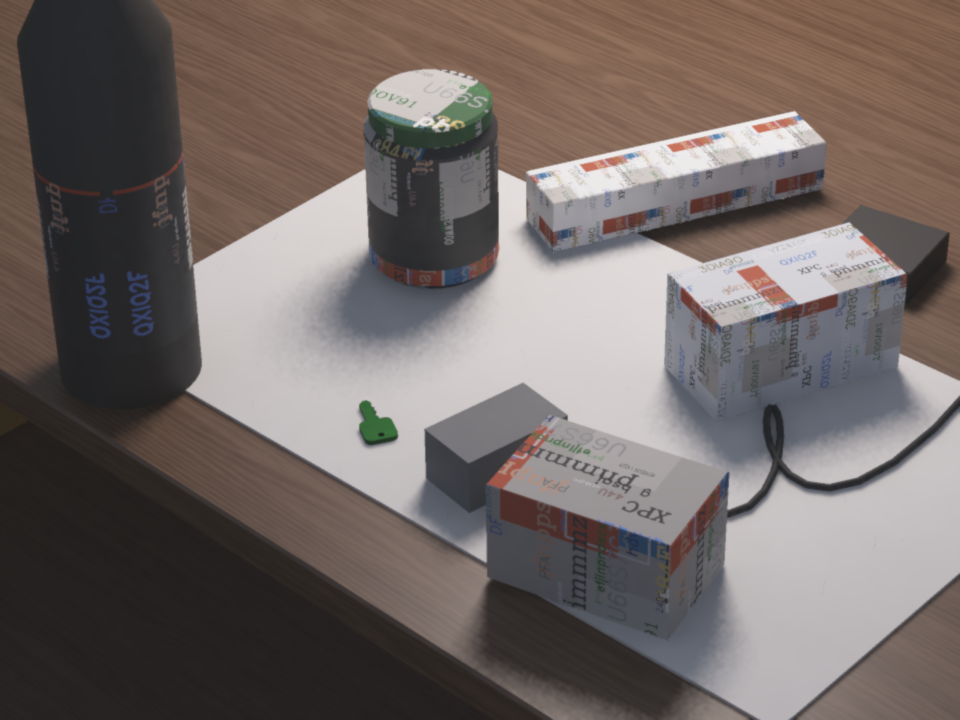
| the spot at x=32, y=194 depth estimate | 1.78 m |
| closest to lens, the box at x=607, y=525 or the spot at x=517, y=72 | the box at x=607, y=525 |
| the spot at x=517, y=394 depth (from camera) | 1.52 m |
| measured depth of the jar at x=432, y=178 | 1.62 m |
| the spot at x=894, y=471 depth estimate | 1.51 m |
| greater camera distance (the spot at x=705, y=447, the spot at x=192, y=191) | the spot at x=192, y=191 |
